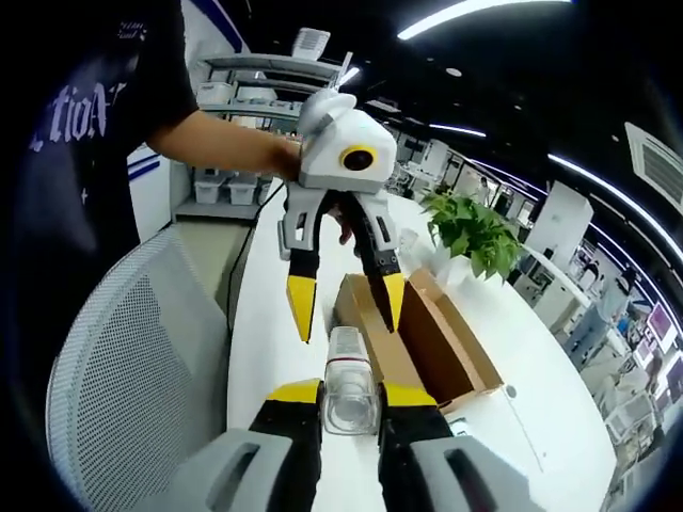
Measured from the camera, the closer of point (514, 370) and point (421, 155) is point (514, 370).
The distance between the lens and point (492, 200) is 5.00 meters.
The camera sees point (481, 165) at a depth of 4.90 meters.
